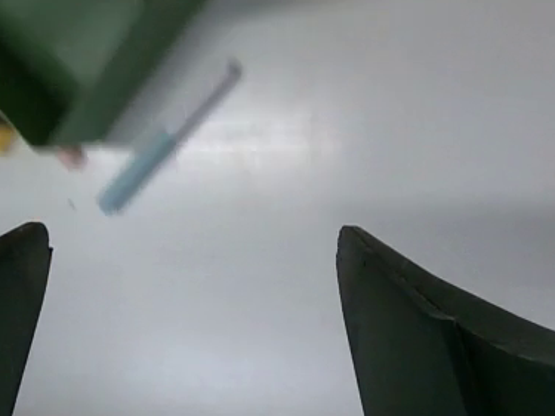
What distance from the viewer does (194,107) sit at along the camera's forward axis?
0.354m

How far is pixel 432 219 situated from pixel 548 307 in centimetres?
7.1

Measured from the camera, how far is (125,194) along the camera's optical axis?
37.0 centimetres

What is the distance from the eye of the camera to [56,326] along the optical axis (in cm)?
39.4

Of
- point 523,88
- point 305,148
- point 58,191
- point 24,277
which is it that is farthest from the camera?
point 58,191

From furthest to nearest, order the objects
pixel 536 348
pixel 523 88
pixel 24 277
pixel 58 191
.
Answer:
pixel 58 191, pixel 523 88, pixel 24 277, pixel 536 348

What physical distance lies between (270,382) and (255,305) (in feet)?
0.154

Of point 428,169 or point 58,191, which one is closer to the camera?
point 428,169

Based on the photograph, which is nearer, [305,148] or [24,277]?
[24,277]

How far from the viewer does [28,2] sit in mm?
375

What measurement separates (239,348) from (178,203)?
9.6 cm

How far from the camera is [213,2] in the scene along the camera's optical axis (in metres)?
0.345

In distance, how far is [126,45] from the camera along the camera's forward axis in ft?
1.001

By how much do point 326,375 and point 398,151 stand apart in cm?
13.6

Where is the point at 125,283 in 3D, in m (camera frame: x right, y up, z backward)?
(-0.100, -0.049, -0.378)

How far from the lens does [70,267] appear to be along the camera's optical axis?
0.387m

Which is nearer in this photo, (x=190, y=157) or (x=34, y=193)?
(x=190, y=157)

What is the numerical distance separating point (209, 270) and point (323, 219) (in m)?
0.078

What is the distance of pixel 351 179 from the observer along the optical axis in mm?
336

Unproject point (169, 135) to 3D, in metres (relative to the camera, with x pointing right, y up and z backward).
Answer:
(-0.068, 0.046, -0.360)

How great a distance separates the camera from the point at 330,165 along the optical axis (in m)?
0.338

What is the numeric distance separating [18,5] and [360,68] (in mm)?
239

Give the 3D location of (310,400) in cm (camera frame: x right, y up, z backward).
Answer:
(1.8, -11.2, -35.4)
